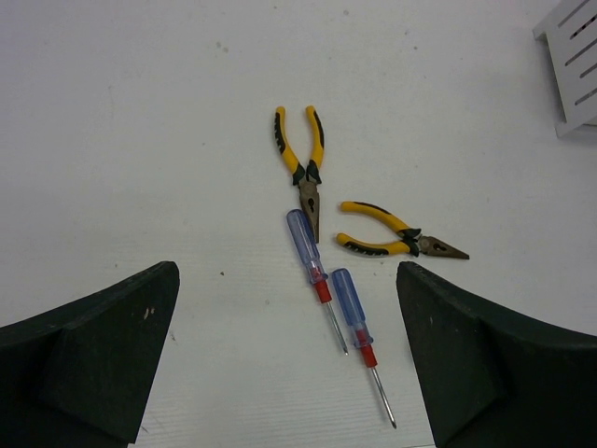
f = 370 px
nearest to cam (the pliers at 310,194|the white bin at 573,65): The pliers.
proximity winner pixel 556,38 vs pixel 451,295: Pixel 451,295.
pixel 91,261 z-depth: 0.348 m.
